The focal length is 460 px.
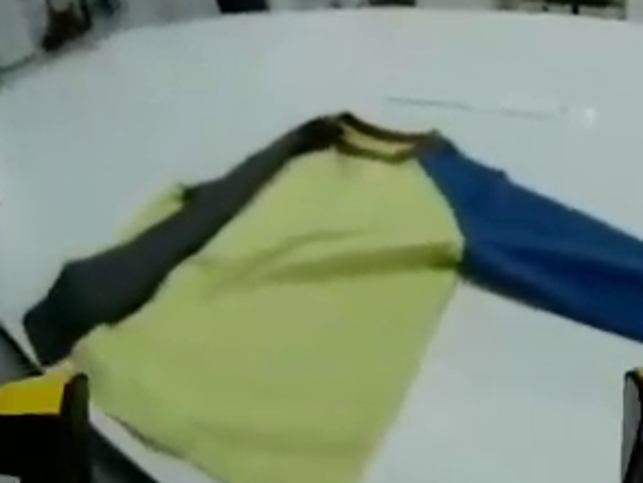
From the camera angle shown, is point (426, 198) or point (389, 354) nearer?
point (389, 354)

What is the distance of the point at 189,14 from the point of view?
127.51 inches

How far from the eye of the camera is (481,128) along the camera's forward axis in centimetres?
54.6

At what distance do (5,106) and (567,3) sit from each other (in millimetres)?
3410

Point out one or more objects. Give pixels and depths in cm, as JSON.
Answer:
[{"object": "garment", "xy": [286, 306], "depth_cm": 36.8}]

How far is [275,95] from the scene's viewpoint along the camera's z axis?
762 millimetres

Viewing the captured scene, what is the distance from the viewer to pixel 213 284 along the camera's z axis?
398 mm

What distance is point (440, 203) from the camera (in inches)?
17.13

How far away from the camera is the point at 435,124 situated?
0.576m

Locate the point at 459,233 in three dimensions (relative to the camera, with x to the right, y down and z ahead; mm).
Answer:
(116, -5, 382)

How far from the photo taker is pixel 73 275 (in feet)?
1.345

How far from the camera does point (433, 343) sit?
0.316 m

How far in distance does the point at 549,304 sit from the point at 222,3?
8.520 ft

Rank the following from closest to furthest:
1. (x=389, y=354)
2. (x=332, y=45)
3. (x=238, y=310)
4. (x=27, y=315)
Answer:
(x=389, y=354) < (x=238, y=310) < (x=27, y=315) < (x=332, y=45)

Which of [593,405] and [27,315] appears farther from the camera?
[27,315]

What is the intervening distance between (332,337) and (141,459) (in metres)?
0.165

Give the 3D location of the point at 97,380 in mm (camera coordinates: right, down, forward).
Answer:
(-175, 114, 326)

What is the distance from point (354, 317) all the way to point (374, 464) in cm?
12.0
